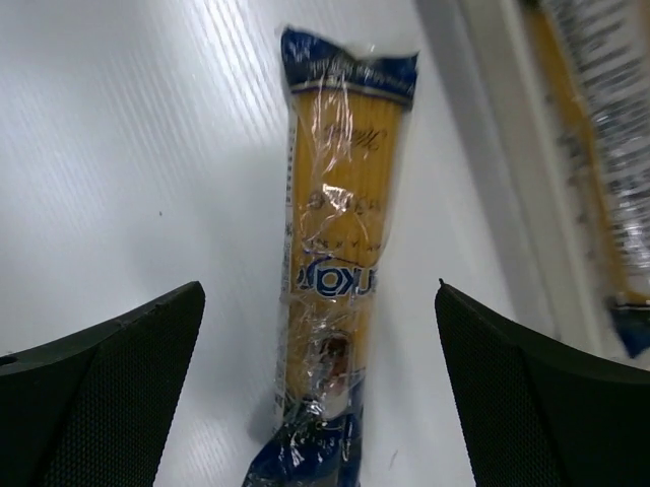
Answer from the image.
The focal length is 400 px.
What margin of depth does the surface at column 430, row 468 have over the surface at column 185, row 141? Around 7.8 centimeters.
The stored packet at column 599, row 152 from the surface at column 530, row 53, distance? Around 6.3 centimeters.
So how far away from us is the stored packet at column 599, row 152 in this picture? Around 20.6 centimeters.
